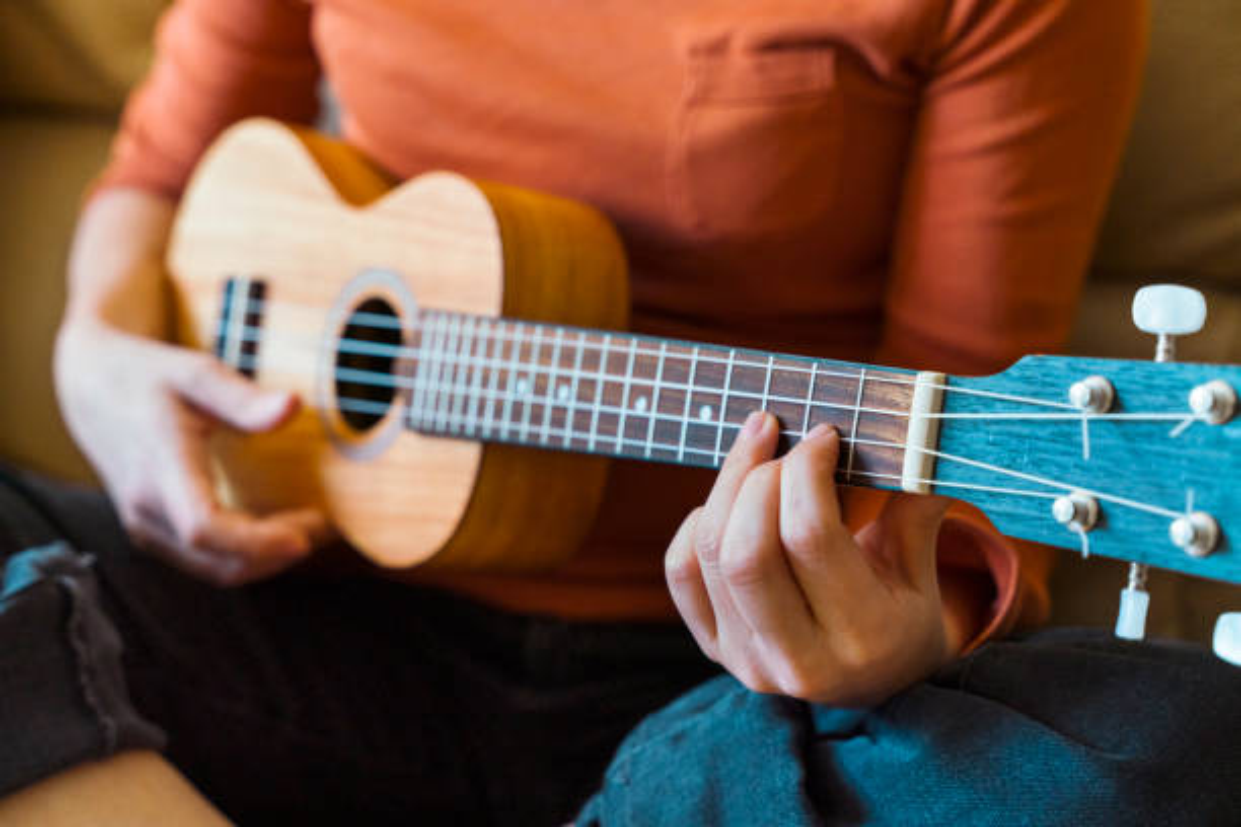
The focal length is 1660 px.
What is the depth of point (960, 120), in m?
0.62
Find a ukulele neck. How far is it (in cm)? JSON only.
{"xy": [645, 396], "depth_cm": 56.6}
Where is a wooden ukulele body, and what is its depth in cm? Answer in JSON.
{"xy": [404, 264], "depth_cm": 67.2}
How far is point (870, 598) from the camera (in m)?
0.52
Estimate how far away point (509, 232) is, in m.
0.64
